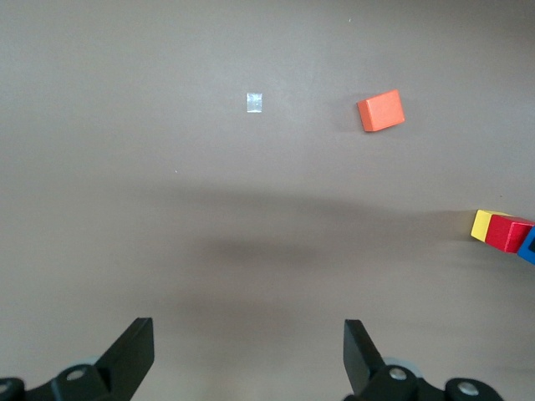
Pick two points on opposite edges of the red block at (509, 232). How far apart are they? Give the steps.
True span ≈ 5.6 cm
Edges: (505, 252), (514, 216)
Span in the image = √((514 - 505)² + (252 - 216)²) = 37 px
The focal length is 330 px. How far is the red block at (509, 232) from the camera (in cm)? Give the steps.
Distance = focal length × true span / span in the image = 330 × 5.6 / 37 = 49.9 cm
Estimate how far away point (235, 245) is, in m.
0.57
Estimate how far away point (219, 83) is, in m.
0.51
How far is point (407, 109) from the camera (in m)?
0.52
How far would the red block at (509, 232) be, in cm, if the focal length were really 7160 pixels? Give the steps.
Distance = focal length × true span / span in the image = 7160 × 5.6 / 37 = 1083.7 cm
